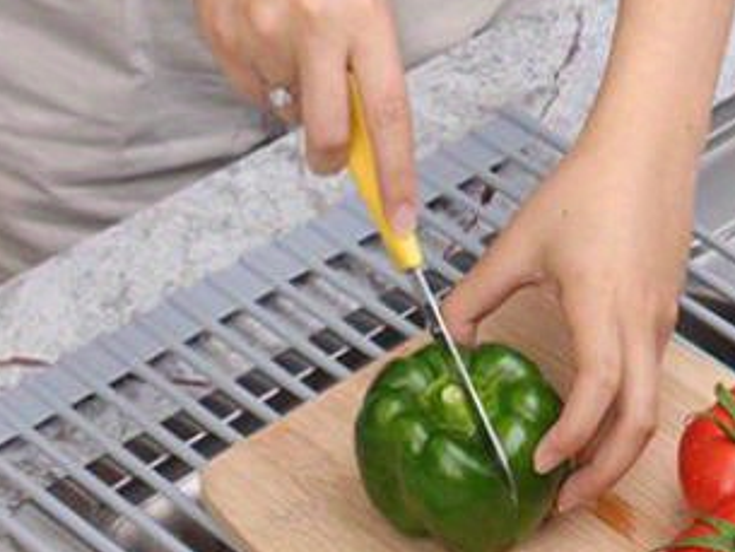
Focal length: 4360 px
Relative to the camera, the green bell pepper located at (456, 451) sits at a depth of 163.2 centimeters.
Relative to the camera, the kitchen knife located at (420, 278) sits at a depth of 163.8 centimeters.
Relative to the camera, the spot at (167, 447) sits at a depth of 175.9 centimeters.
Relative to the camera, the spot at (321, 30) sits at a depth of 163.0 centimeters.
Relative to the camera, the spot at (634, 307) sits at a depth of 169.0 centimeters.
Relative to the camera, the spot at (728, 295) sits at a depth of 183.0 centimeters.
